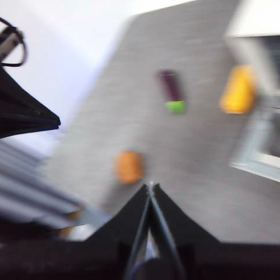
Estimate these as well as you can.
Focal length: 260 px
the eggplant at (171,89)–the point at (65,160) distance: 434mm
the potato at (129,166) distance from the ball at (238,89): 302mm
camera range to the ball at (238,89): 560mm
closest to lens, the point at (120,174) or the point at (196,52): the point at (120,174)
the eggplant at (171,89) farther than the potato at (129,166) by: 99mm
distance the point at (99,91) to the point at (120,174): 458mm
